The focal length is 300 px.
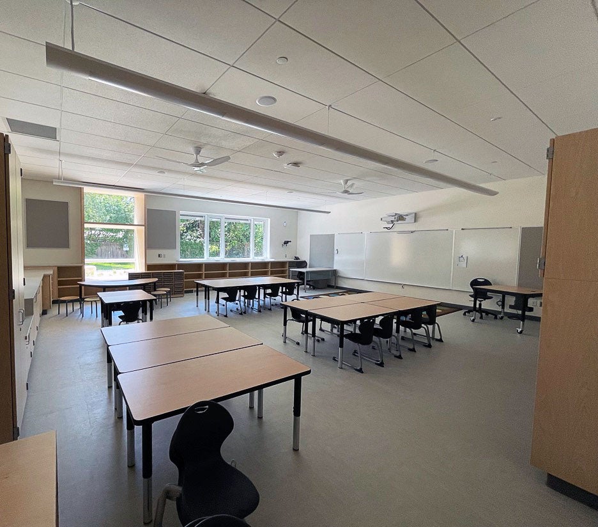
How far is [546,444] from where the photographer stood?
2057mm

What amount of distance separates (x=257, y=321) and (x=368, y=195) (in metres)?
5.36

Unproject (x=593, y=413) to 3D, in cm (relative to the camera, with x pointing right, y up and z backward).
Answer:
(184, -93, -185)

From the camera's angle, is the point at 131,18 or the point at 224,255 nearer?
the point at 131,18

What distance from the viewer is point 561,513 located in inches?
72.9

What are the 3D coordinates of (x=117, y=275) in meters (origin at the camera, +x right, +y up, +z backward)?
(-5.56, -0.36, -9.12)

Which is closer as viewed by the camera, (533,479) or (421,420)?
(533,479)

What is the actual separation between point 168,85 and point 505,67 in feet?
9.24

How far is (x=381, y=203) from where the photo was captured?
32.0 feet

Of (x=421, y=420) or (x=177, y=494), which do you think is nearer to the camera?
(x=177, y=494)

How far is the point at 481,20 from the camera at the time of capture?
6.82ft

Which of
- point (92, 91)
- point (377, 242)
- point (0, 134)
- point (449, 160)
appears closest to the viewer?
point (0, 134)

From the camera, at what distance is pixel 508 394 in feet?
11.0

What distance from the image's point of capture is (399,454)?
2.35m

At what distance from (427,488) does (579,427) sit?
105 cm

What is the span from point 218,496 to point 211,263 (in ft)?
30.1

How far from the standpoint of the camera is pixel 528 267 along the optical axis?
6.74m

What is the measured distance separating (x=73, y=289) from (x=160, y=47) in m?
7.86

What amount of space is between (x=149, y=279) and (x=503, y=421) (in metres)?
7.23

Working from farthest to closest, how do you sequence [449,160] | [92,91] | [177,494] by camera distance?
[449,160], [92,91], [177,494]

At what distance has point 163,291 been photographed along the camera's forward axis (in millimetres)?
7648

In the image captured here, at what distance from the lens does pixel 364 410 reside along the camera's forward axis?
9.70 feet

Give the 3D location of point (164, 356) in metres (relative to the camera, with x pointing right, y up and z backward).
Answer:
(-1.11, -0.77, -2.45)
